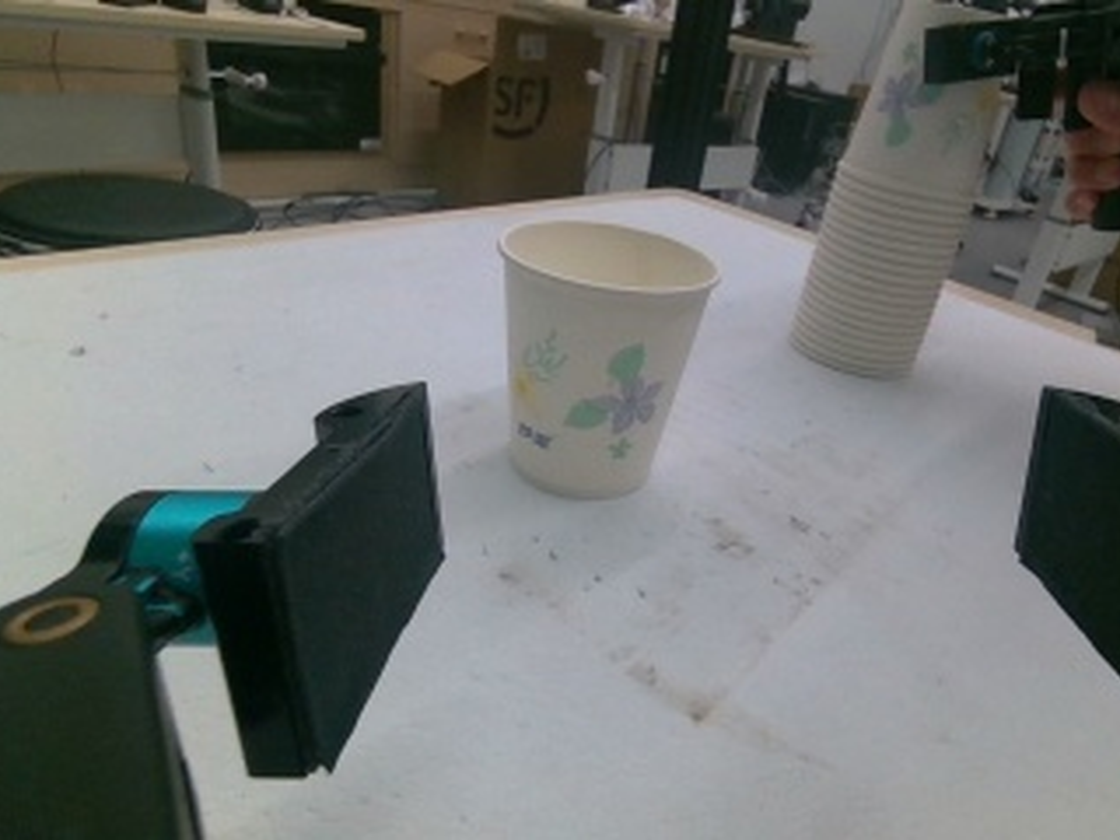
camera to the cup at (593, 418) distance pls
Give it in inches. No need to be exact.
10 inches.
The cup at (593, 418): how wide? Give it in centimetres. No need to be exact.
6 centimetres.
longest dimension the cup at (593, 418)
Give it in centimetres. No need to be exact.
10 centimetres.
